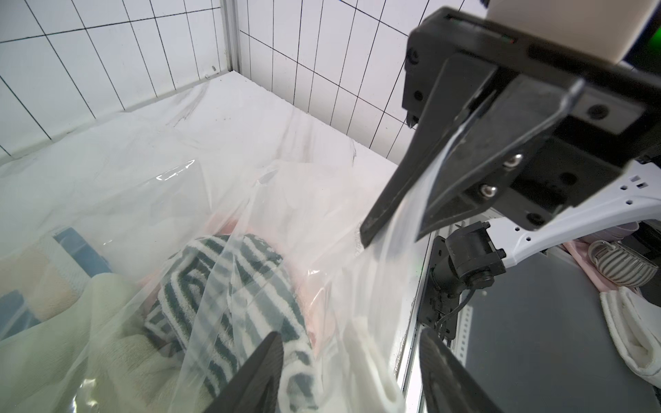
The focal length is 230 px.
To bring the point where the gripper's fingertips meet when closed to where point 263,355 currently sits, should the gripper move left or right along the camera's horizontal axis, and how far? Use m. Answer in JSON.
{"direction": "left", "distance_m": 0.025}

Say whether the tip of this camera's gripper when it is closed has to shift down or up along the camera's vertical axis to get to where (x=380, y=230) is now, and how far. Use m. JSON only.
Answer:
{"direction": "up", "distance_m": 0.042}

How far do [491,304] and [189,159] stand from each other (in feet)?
2.190

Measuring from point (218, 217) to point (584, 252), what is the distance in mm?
882

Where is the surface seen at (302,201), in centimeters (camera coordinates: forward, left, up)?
(48.5, 7.6, 1.1)

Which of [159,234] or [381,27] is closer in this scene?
[159,234]

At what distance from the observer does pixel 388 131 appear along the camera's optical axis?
0.652m

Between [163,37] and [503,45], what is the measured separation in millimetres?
699

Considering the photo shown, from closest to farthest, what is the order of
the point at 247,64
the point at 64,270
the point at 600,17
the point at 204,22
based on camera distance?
the point at 600,17, the point at 64,270, the point at 204,22, the point at 247,64

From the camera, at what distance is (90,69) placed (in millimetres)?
446

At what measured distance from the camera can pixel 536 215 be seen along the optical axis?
0.116 meters

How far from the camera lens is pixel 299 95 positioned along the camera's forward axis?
0.699 metres

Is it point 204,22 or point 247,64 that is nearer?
point 204,22

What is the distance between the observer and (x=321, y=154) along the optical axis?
1.907ft

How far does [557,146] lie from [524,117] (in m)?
0.031

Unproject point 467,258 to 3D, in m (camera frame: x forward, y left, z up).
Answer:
(0.361, -0.199, -0.076)

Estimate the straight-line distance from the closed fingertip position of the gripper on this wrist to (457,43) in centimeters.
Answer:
12.4

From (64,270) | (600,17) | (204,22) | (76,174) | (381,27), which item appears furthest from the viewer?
(204,22)

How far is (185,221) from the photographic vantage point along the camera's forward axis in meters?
0.390

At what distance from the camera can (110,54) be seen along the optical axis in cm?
46.1

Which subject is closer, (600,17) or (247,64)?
(600,17)

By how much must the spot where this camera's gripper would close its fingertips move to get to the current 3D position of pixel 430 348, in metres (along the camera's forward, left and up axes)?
(-0.013, -0.032, 0.004)

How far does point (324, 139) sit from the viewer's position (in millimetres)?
619

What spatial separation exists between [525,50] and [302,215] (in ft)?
1.343

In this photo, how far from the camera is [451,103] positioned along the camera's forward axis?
0.290ft

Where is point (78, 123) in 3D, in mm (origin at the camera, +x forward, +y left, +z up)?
(450, 507, 152)
